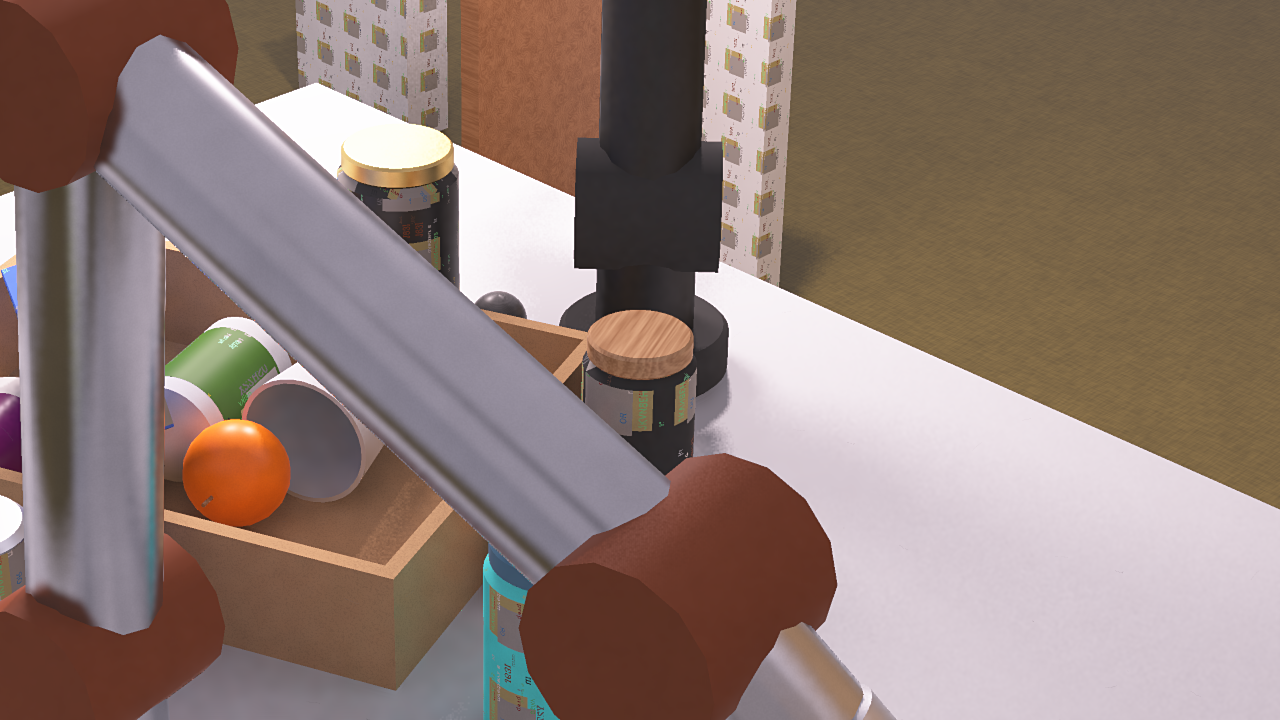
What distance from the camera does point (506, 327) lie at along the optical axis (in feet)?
5.46

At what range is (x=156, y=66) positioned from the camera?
105.5 cm

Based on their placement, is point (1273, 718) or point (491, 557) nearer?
point (491, 557)

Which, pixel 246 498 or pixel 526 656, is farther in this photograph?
pixel 246 498

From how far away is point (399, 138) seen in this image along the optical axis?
68.49 inches

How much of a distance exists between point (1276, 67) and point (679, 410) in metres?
3.02

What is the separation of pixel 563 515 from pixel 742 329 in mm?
860

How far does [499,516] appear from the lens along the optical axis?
0.98 metres

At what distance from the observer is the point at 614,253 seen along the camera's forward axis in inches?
66.17

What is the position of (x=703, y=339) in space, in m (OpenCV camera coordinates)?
(0.042, -0.014, 1.732)

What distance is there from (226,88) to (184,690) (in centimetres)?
48.3

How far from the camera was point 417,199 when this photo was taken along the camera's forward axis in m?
1.71

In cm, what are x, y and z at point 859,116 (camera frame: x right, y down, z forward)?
(35.1, -38.9, 413.4)

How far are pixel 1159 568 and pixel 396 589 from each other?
47.5 cm

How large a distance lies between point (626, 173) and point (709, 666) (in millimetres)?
779

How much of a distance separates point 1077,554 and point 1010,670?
13.3cm

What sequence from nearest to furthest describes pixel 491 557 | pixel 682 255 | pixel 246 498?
pixel 491 557 < pixel 246 498 < pixel 682 255

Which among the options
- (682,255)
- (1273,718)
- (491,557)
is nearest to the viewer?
(491,557)

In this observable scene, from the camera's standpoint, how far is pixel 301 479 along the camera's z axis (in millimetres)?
1615

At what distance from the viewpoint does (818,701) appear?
96.4 cm

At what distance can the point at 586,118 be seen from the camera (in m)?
3.41

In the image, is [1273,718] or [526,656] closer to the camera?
[526,656]

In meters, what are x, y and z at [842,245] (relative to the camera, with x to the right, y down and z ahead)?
(0.292, -0.165, 3.735)
